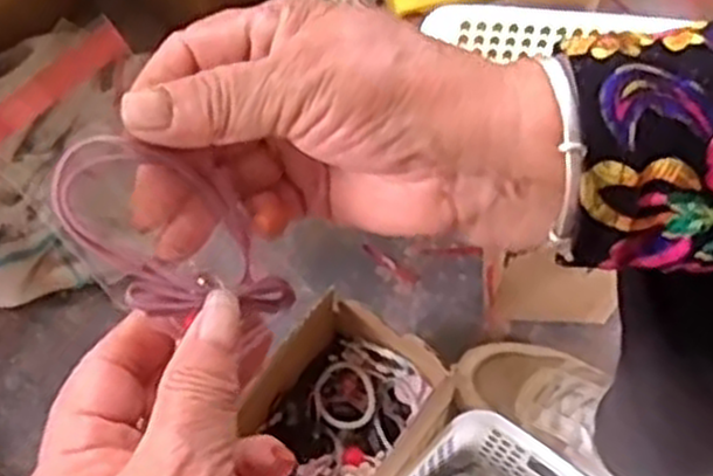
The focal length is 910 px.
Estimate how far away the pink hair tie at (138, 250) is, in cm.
28.3
